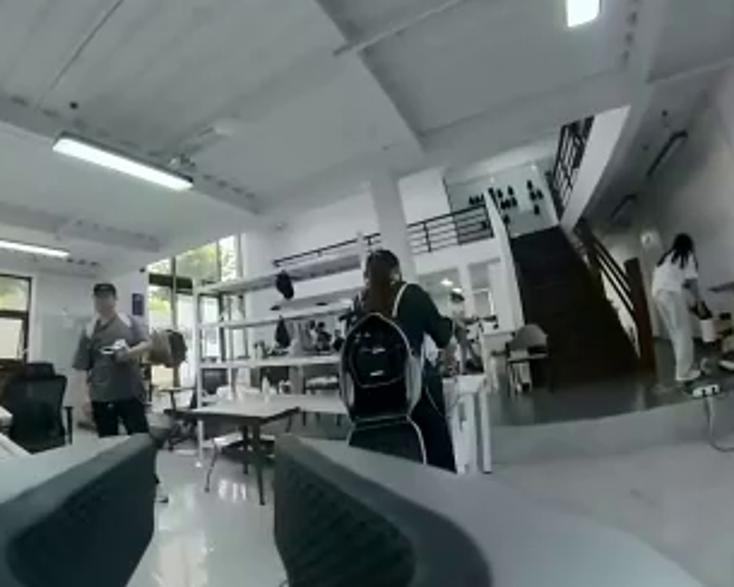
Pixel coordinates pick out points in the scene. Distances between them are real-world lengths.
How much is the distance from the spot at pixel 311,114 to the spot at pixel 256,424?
Around 2460 mm, point to point.
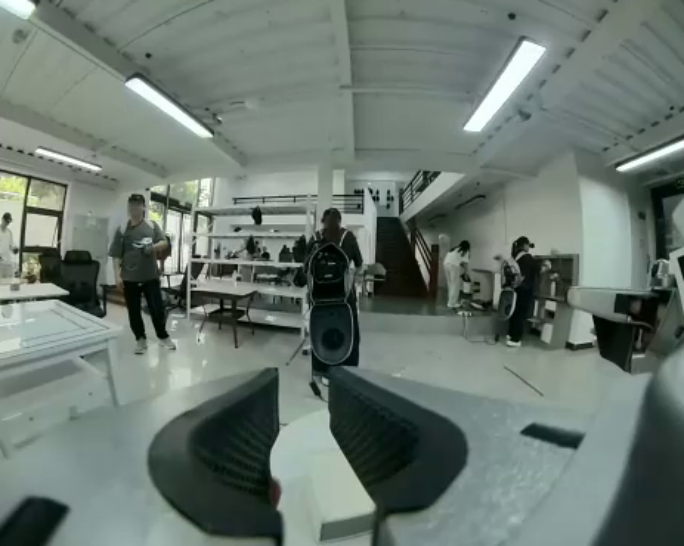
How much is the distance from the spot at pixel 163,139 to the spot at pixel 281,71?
Around 2385 mm, point to point.
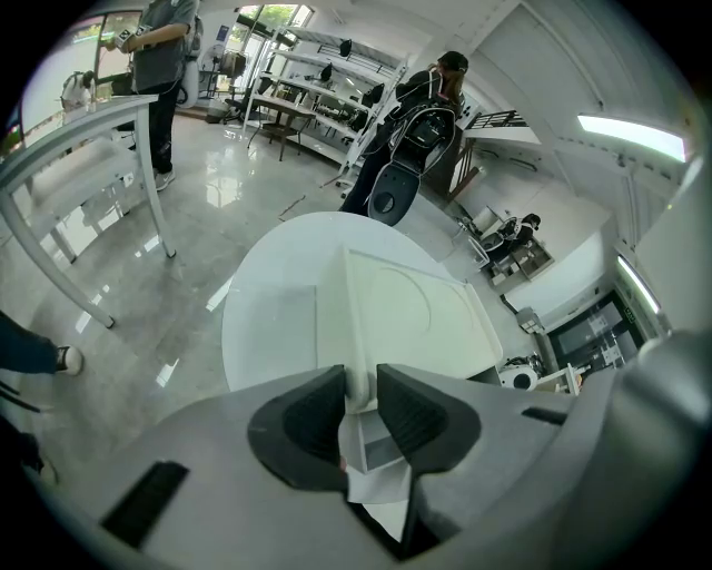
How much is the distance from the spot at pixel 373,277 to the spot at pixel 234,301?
Around 149 mm, point to point.
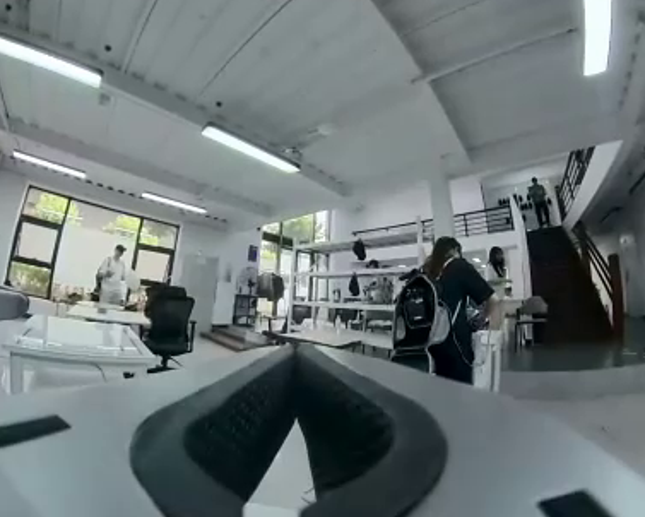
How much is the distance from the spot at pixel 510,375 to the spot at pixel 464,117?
Around 2909 mm, point to point.
